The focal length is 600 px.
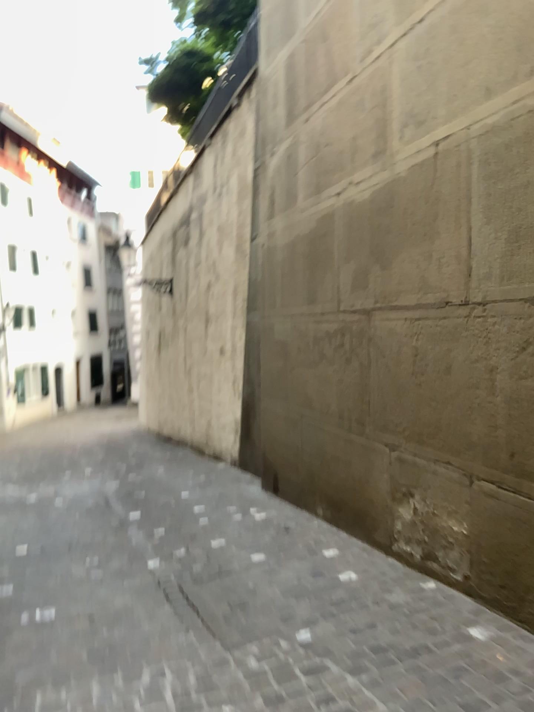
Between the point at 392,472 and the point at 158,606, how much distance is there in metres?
1.60

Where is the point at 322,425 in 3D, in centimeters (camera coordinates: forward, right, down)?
(477, 45, 62)

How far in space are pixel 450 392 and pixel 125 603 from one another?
2.17m

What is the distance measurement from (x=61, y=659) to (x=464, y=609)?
192 cm

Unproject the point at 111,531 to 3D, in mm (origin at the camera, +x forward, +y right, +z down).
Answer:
(4969, -1290, 1527)

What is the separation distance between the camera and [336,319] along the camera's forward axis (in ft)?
14.3

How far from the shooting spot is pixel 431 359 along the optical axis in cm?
328

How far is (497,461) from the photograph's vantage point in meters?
2.83

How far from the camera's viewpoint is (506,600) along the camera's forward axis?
9.18 feet

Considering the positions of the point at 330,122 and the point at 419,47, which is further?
the point at 330,122

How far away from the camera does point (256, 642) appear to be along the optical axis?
9.14 feet

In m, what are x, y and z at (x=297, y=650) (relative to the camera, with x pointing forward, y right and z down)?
(2.67, 0.14, 1.36)

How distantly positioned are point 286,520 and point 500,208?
3.09 m

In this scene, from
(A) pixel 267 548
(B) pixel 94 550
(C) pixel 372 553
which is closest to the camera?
(C) pixel 372 553

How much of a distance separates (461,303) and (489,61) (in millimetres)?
1124

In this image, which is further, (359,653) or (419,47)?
(419,47)

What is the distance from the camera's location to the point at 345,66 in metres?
4.13

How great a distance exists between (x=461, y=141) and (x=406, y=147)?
50 cm

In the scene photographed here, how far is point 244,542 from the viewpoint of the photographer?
4.34 metres

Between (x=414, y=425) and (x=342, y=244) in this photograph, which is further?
(x=342, y=244)

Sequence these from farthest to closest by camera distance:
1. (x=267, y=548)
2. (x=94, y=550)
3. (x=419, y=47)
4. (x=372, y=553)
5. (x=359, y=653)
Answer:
1. (x=94, y=550)
2. (x=267, y=548)
3. (x=372, y=553)
4. (x=419, y=47)
5. (x=359, y=653)

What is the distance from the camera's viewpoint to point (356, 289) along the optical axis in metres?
4.05

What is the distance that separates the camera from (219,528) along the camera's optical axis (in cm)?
477
